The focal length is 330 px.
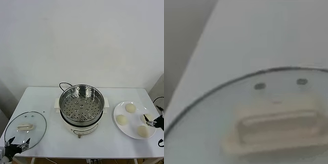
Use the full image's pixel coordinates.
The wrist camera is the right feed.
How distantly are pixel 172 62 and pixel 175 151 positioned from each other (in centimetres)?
45.9

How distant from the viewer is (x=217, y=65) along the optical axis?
1.593ft

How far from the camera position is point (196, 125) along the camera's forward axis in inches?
15.45

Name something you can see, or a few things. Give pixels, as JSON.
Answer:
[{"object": "glass lid", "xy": [289, 131]}]

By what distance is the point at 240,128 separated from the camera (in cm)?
31.5

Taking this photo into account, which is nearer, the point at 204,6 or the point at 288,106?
the point at 288,106

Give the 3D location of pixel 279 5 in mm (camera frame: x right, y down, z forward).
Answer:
(62, -139, 598)

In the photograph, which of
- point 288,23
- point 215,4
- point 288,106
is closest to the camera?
point 288,106

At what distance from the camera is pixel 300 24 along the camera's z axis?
1.764ft

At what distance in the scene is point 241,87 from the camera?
42.7 cm

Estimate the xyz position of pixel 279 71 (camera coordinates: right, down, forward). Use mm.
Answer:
(46, -14, 439)

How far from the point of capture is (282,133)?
0.31 metres

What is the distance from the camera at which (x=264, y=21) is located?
562 millimetres

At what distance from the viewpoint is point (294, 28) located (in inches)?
20.88

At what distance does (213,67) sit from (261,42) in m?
0.09

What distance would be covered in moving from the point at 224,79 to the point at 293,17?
0.18 m

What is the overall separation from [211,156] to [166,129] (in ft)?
0.25
